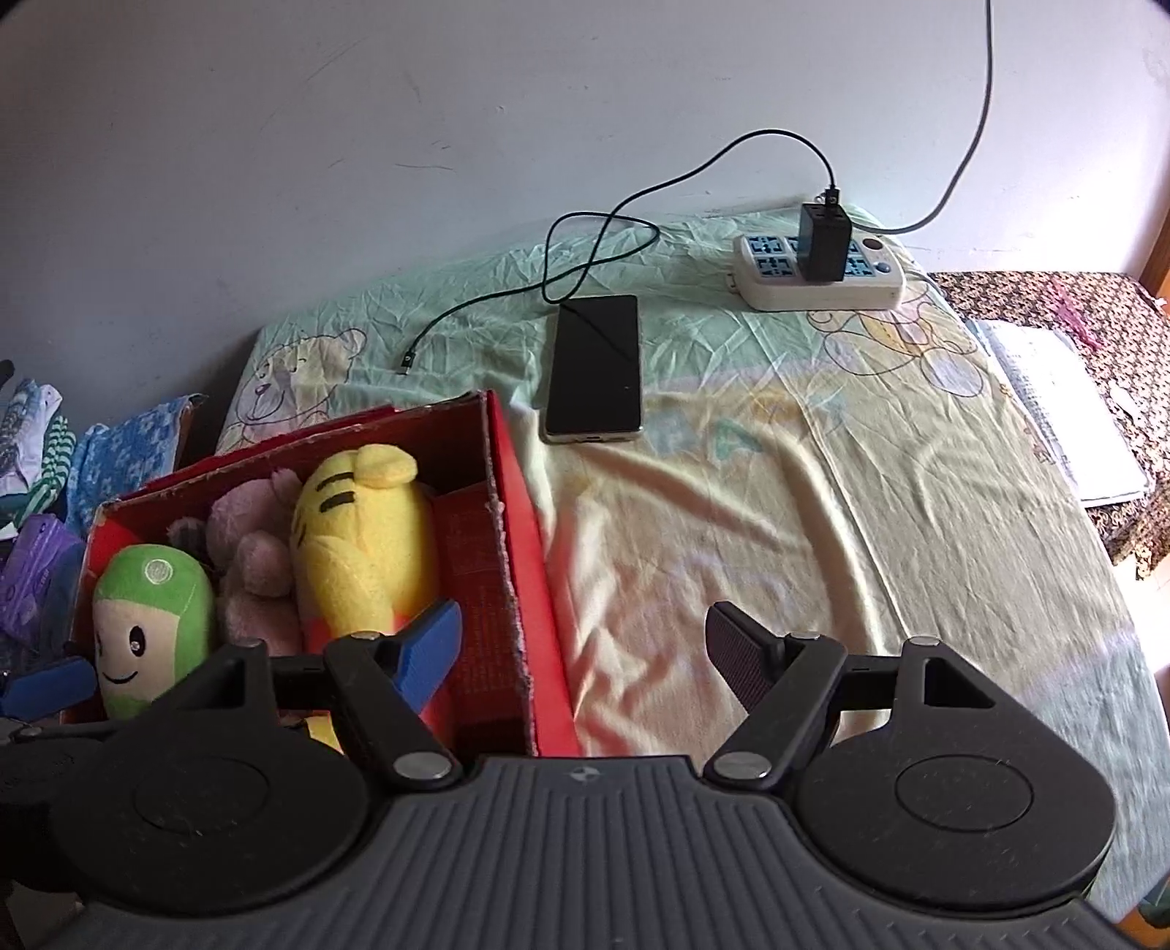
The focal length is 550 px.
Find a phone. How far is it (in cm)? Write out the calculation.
Position in the image: (594, 384)
Endpoints: (551, 370), (640, 367)
Size in the image = √((640 - 551)² + (370 - 367)²) = 89 px
Real size ≈ 7.2 cm
Depth = focal length · real size / size in the image = 550 · 7.2 / 89 = 44.5 cm
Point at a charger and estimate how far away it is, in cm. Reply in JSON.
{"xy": [826, 229], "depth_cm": 39.2}
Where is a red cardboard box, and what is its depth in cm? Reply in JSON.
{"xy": [497, 664], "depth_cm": 23.5}
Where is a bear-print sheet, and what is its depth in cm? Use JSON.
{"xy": [839, 473], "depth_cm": 36.9}
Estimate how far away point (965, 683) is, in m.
0.069
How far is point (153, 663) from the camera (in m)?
0.180
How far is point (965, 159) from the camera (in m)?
0.518
